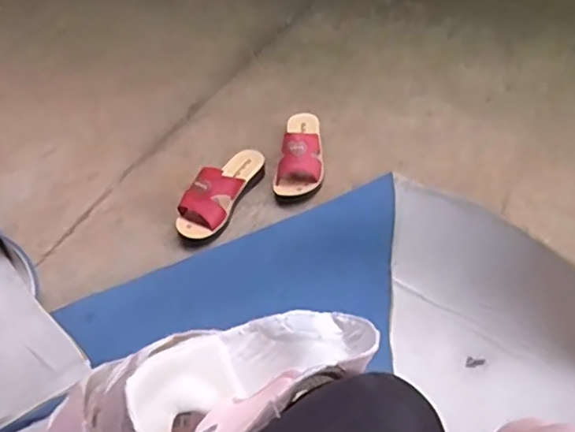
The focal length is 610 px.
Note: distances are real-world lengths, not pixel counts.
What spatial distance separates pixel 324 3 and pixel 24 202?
0.887m

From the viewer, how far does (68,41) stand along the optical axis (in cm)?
142.6

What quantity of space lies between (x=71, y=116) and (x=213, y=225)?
49.2 cm

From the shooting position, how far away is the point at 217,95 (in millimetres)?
1325

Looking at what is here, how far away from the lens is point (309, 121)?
46.68 inches

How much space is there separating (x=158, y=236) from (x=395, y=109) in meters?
0.533

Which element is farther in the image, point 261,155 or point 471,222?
point 261,155

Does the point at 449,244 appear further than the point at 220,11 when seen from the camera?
No

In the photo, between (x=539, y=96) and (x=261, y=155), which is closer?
(x=261, y=155)

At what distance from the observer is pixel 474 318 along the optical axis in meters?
0.864

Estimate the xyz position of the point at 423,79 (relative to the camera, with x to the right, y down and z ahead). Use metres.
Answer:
(0.285, -0.286, 1.276)

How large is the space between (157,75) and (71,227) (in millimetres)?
467

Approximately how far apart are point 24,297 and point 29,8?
36.68 inches

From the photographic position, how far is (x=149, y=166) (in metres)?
1.166

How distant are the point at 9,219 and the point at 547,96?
3.547 ft

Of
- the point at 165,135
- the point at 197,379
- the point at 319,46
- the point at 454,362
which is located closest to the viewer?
the point at 197,379

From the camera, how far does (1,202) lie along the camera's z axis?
3.786 feet

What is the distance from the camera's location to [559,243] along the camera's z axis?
3.196 feet

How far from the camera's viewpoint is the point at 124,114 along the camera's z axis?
4.214 ft

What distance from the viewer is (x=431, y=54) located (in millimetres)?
1338

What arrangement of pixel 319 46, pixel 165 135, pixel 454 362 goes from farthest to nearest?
pixel 319 46, pixel 165 135, pixel 454 362

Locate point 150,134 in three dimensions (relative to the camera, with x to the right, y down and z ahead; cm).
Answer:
(-27.6, -16.4, 122.4)

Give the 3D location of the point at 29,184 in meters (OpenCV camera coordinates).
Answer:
(-0.499, -0.060, 1.178)
